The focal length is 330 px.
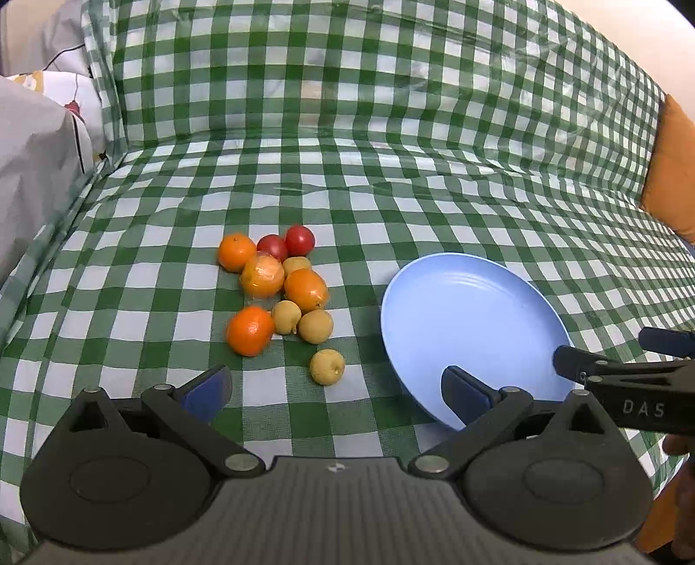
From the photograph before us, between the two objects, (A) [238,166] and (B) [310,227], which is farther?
(A) [238,166]

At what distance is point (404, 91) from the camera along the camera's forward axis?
485 mm

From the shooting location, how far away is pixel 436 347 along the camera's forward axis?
10.73 inches

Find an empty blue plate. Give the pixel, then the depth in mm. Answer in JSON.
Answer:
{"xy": [474, 322], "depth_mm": 299}

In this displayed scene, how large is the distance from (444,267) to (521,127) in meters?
0.48

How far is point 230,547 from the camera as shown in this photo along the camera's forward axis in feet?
0.12

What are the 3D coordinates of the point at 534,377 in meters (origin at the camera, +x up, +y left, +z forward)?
(-0.083, -0.186, 0.259)

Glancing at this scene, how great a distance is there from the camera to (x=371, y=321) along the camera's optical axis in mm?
291

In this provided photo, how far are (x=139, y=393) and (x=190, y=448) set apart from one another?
192mm

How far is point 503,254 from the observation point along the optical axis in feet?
1.26

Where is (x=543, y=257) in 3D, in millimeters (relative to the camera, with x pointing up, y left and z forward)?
(46, -293, 395)

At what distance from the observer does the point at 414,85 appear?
1.574ft

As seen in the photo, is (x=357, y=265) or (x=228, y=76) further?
(x=228, y=76)

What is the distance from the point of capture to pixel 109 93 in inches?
13.69

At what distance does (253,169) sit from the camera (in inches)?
17.04

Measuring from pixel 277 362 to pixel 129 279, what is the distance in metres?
0.18

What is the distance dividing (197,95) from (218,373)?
0.50 meters

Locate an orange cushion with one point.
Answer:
(671, 170)

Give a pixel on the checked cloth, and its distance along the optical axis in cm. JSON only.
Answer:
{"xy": [391, 183], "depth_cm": 43.3}

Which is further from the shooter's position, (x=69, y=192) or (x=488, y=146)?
(x=488, y=146)
